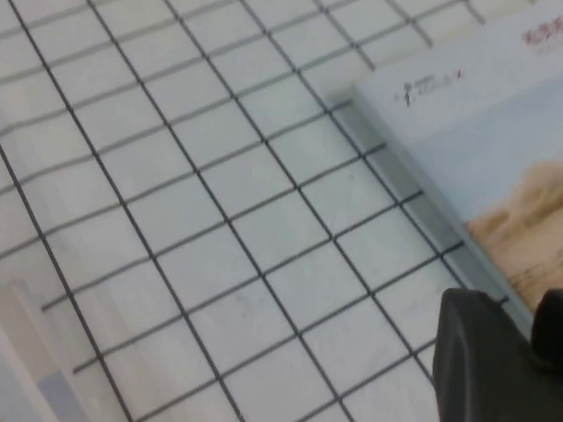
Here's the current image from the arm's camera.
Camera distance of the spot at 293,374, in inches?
~12.7 inches

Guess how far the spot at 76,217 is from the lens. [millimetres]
~356 millimetres

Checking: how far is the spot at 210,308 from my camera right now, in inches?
~13.2 inches

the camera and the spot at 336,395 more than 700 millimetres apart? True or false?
False

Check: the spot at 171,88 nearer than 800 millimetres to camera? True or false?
True

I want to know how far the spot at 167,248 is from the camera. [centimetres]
~35.0 centimetres

